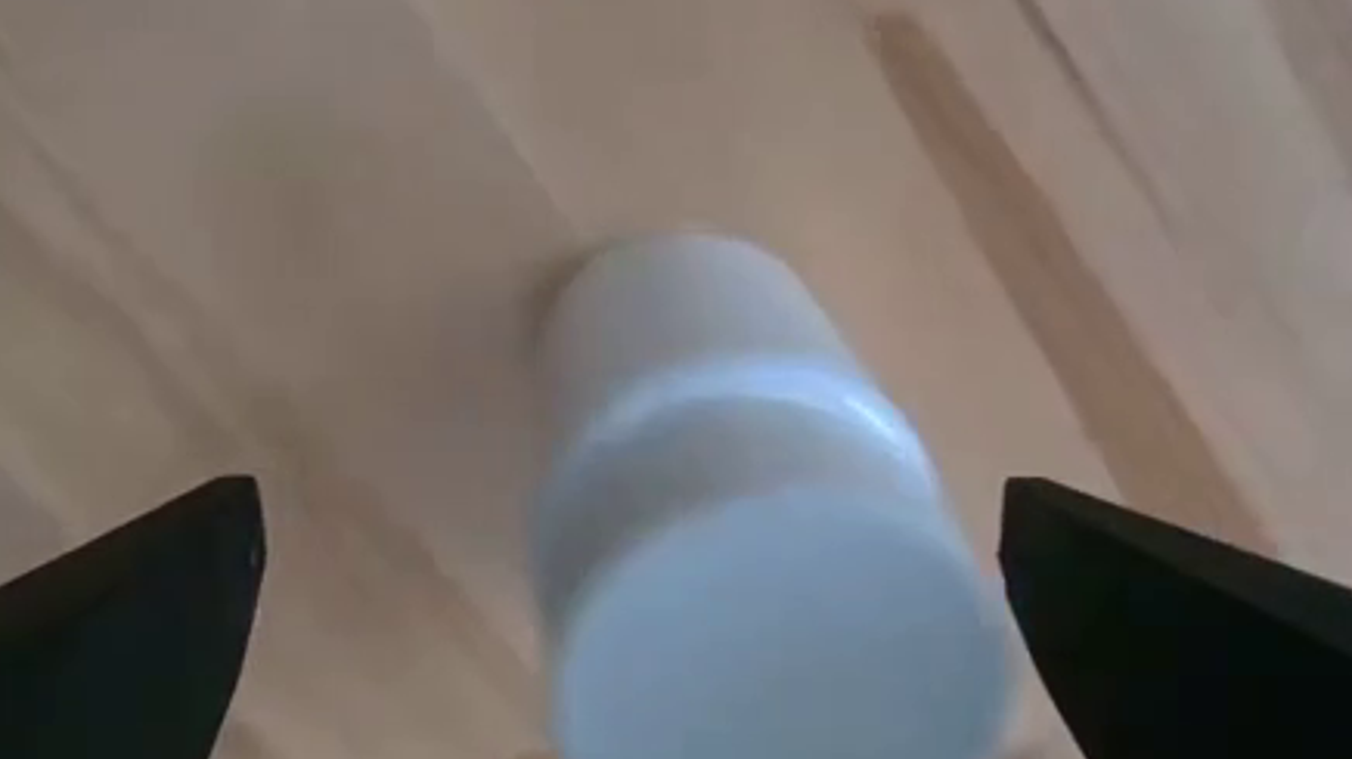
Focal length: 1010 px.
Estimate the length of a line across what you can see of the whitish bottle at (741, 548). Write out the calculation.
True size ≈ 3.4 cm
Opposite edges: (532, 581), (952, 516)
Size in the image = sqrt((952 - 532)^2 + (581 - 516)^2) = 425 px
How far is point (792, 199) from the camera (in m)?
0.134
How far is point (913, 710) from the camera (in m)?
0.076
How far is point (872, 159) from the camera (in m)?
0.132
